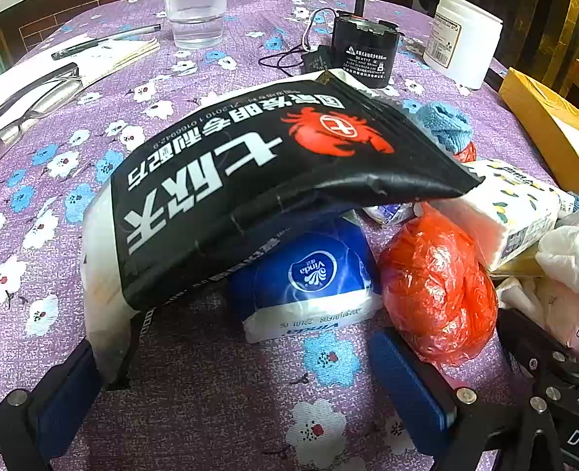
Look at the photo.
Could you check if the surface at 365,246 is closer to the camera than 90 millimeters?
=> no
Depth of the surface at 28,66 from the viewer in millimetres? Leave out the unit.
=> 222
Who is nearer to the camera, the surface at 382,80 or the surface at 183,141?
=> surface at 183,141
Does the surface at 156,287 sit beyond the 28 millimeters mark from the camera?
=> yes
